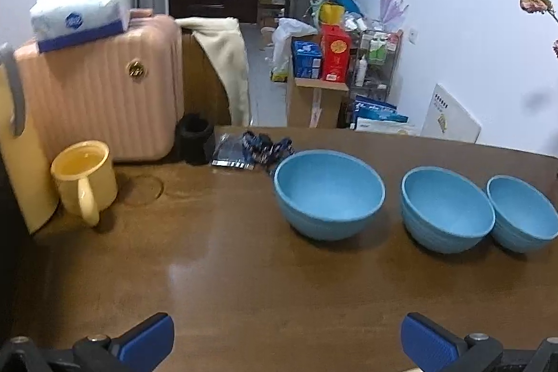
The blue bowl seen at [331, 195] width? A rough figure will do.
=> ~148 mm
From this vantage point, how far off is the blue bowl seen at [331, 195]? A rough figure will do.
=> ~533 mm
